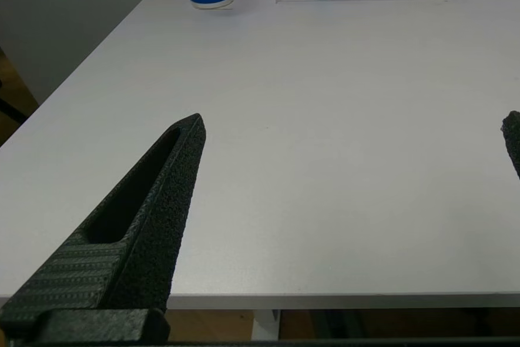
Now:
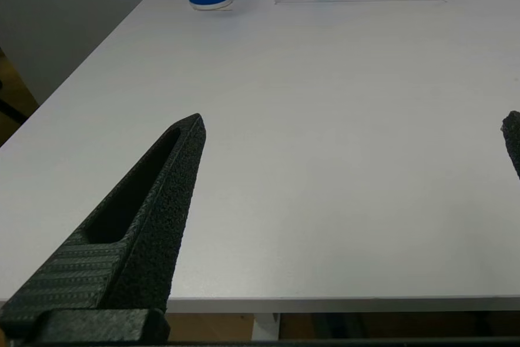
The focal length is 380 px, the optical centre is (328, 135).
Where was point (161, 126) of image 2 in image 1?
[162, 127]
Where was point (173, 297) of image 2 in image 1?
[174, 294]
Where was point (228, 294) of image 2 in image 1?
[230, 291]
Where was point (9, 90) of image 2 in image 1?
[9, 90]
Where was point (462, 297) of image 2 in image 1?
[462, 294]
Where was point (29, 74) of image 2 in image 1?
[29, 73]
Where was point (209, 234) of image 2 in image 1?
[210, 232]
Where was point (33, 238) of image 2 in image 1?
[35, 235]
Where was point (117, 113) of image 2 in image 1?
[118, 111]
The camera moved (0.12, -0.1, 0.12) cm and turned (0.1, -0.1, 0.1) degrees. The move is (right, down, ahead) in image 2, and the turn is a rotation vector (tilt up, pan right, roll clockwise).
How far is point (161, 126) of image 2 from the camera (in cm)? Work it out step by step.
In image 1: (162, 127)
Lens distortion: small
Corrected for the turn = (162, 127) rotated by (-0.1, 0.1, -0.1) degrees = (163, 128)
Shift in x = 163 - 161 = 2 px, too small to triangulate
Estimated depth ≈ 33.7 cm
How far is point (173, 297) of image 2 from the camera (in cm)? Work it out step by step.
In image 1: (174, 294)
Lens distortion: small
Corrected for the turn = (174, 294) rotated by (-0.1, 0.1, -0.1) degrees = (175, 295)
Shift in x = 175 - 173 = 2 px, too small to triangulate
Estimated depth ≈ 22.1 cm
